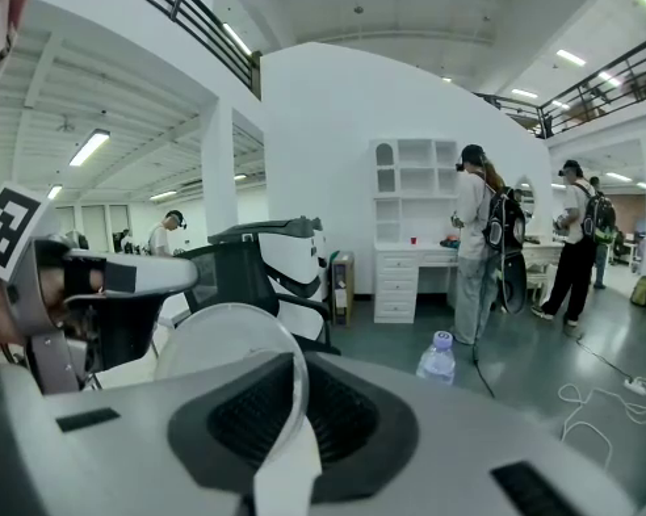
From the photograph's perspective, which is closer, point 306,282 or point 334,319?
point 306,282

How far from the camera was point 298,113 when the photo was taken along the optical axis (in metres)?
2.126

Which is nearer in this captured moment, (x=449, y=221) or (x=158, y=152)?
(x=449, y=221)

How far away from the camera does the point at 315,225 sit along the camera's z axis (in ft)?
6.425

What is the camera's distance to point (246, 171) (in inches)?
161.85

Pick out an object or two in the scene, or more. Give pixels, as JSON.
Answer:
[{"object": "cup", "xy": [218, 342]}]

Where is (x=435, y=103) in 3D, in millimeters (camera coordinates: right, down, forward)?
(1386, -1811, 1845)

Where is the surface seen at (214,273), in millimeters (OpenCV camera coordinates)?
(-509, 77, 845)

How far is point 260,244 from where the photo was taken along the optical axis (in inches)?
43.46

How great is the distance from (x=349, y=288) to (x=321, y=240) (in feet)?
1.810

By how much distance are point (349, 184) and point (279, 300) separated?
5.493 feet

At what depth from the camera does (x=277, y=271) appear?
1123 millimetres

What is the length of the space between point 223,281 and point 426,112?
2686mm

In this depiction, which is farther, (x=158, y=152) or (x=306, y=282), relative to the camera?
(x=158, y=152)

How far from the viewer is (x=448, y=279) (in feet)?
7.476

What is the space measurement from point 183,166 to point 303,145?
3.041 m

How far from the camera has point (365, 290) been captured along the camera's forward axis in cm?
246.3

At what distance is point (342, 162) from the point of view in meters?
2.174
